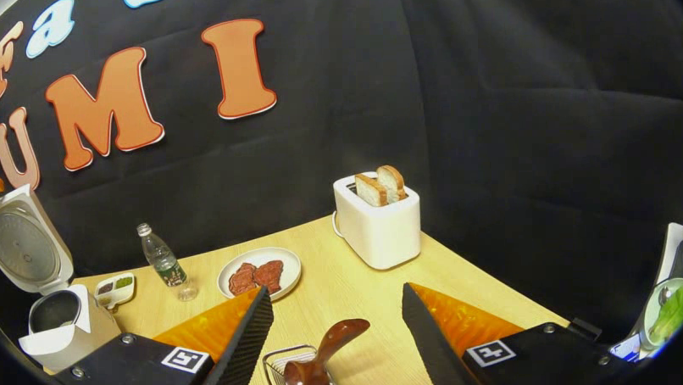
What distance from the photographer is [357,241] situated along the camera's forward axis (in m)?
0.510

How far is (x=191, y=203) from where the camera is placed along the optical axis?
2.131ft

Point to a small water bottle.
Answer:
(165, 265)

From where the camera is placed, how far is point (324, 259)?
55.6cm

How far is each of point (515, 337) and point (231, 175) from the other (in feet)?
2.295

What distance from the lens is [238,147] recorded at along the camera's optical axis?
25.51 inches

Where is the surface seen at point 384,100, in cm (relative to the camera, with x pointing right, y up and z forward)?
(12.8, 30.3, 74.6)

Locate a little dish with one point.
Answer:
[115,289]

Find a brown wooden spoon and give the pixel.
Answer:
(319,360)

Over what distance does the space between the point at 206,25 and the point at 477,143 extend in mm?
802

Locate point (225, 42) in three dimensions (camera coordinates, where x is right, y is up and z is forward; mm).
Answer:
(-287, 416, 531)

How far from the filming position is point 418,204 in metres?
0.436

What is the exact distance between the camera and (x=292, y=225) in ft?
2.559

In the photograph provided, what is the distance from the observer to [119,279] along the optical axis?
1.835 ft

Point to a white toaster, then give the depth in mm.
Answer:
[378, 225], 427 mm

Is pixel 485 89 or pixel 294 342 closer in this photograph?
pixel 294 342

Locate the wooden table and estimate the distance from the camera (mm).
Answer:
[371, 333], 345 mm

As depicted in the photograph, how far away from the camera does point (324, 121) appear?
70.6 centimetres

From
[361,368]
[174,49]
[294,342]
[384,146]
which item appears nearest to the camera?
[361,368]

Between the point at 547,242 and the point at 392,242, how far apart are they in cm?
46.4

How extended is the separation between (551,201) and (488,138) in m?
0.253
